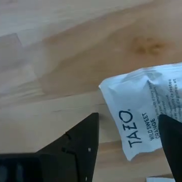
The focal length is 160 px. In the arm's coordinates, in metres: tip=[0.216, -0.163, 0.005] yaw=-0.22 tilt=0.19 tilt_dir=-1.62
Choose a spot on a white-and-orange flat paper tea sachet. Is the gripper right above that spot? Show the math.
White-and-orange flat paper tea sachet: pixel (180, 112)
Where the gripper would land: (131, 121)
Offset right in the picture ≈ 0.030 m
Offset up in the picture ≈ 0.010 m
Picture right, in the arm's axes = (cos(yaw), sin(yaw)) = (cos(-0.22), sin(-0.22)) = (0.976, -0.218)
Picture up, in the arm's axes = (-sin(yaw), cos(yaw)) = (0.218, 0.976)
Move = offset right × picture right + offset up × picture up = 0.030 × (0.976, -0.218) + 0.010 × (0.218, 0.976) = (0.031, 0.003) m
Goal = tip + move = (0.216, -0.163) + (0.031, 0.003) = (0.247, -0.160) m
Distance to move = √(0.031² + 0.003²) = 0.031 m
Lined up (within 0.02 m)? 0.031 ≥ 0.02, so no
